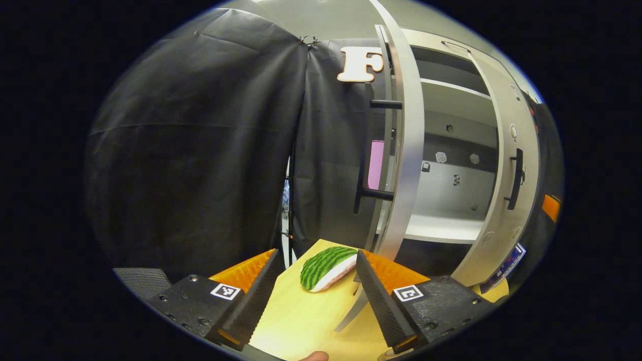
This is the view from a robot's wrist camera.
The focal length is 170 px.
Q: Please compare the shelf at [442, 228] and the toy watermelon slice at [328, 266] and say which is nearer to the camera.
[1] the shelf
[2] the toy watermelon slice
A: [1] the shelf
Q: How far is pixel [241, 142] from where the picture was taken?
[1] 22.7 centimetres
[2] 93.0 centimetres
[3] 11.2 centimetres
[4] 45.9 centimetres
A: [4] 45.9 centimetres
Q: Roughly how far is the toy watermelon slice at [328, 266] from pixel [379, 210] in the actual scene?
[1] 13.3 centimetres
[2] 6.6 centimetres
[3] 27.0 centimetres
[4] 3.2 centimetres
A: [3] 27.0 centimetres
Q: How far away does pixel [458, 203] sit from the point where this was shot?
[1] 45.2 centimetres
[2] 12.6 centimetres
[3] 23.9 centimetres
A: [1] 45.2 centimetres
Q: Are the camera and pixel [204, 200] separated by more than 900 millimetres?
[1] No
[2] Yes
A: [1] No
